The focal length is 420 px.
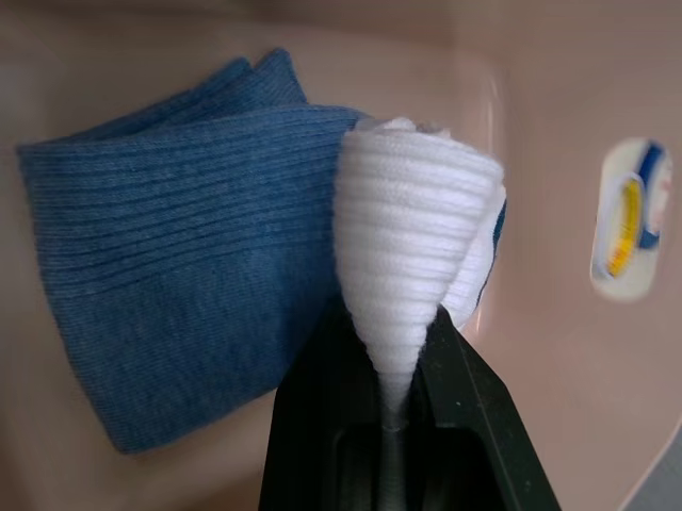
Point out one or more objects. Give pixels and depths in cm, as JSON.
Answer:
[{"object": "folded white socks", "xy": [418, 224], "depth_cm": 6.1}]

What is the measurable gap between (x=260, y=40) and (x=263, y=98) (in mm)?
22

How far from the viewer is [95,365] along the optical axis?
3.41 inches

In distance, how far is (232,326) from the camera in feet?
0.300

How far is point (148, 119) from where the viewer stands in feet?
0.347

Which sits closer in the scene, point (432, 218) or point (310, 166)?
point (432, 218)

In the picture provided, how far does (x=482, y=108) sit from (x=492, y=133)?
13 millimetres

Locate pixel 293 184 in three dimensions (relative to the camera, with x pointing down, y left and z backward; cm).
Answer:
(-1.6, 1.1, -9.5)

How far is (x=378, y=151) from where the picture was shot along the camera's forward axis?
0.202 ft

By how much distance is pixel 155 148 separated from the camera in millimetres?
84

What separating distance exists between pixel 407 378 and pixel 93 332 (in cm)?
6.6

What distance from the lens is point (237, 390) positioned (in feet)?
0.314

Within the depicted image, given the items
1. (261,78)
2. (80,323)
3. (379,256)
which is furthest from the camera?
(261,78)

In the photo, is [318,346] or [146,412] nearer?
[318,346]

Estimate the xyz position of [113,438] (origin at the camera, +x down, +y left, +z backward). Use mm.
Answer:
(41, 51, -92)

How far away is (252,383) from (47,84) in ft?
0.282

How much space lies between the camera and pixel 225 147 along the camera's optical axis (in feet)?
0.290

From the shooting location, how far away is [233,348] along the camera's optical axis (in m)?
0.092
